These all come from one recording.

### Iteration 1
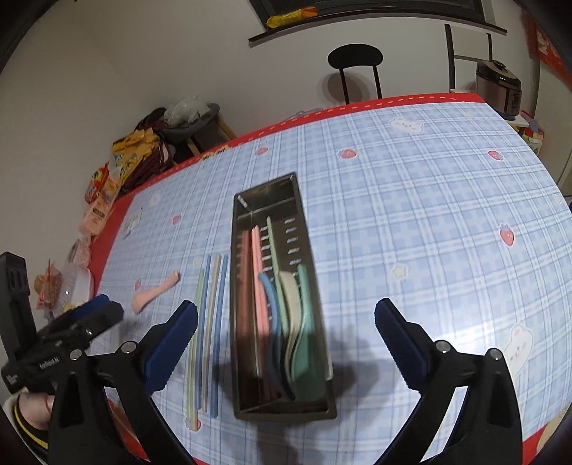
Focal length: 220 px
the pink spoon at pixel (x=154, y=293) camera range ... 325 mm
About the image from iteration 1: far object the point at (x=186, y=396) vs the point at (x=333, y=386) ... the point at (x=186, y=396)
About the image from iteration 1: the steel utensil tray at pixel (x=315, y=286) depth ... 197 mm

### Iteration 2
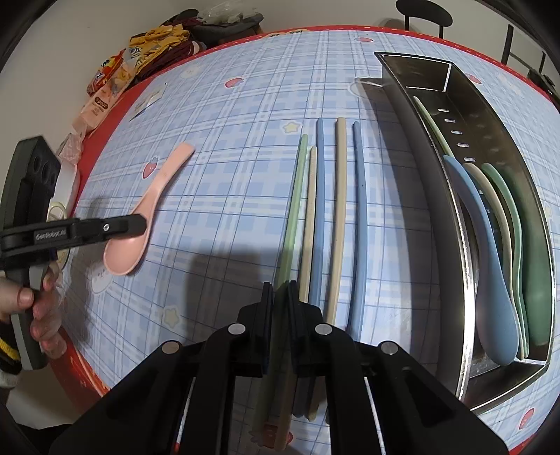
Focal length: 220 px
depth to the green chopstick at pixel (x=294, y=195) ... 152 mm
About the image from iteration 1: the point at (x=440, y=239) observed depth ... 206 mm
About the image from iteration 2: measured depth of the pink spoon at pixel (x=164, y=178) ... 179 mm
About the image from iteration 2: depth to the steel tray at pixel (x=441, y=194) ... 93 mm
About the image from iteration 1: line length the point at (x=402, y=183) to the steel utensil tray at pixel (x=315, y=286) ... 189 mm
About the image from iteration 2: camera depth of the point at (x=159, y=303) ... 153 mm
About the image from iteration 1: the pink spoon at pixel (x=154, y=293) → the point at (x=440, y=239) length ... 432 mm
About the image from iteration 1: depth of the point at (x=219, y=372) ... 223 mm
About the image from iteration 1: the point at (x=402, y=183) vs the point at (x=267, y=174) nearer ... the point at (x=402, y=183)
